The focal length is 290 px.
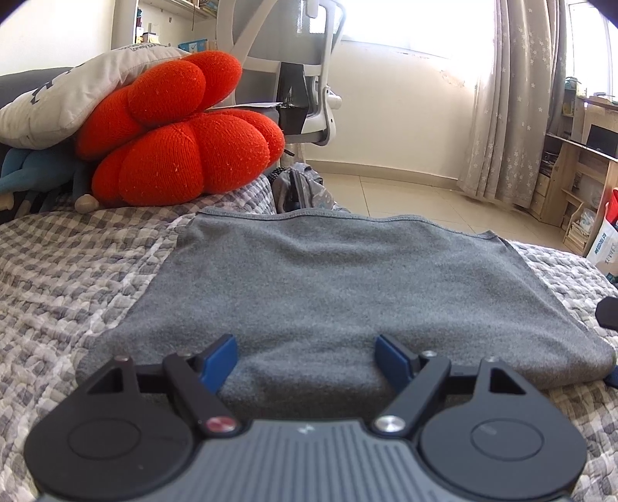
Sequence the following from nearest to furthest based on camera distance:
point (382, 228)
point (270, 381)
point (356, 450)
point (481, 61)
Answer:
point (356, 450), point (270, 381), point (382, 228), point (481, 61)

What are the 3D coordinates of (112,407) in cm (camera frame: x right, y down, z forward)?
(-5.0, 3.5, 5.6)

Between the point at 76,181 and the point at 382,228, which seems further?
the point at 76,181

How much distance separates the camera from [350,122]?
188.8 cm

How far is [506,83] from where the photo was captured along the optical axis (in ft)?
4.229

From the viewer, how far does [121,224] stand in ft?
1.116

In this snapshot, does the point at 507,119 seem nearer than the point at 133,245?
No

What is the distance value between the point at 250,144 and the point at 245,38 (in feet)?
1.935

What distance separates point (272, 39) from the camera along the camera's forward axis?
2.233 feet

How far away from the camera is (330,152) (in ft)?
6.654

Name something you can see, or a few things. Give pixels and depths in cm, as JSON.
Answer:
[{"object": "checked quilt", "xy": [70, 270], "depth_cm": 24.5}]

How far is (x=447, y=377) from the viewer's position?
0.087 metres

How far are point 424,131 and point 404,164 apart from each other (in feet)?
0.999

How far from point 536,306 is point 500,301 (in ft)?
0.121

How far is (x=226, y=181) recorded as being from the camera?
387mm

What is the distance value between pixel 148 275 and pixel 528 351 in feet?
0.992

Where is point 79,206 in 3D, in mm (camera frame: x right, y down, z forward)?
(-330, -97, 320)

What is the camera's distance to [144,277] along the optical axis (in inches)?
8.73
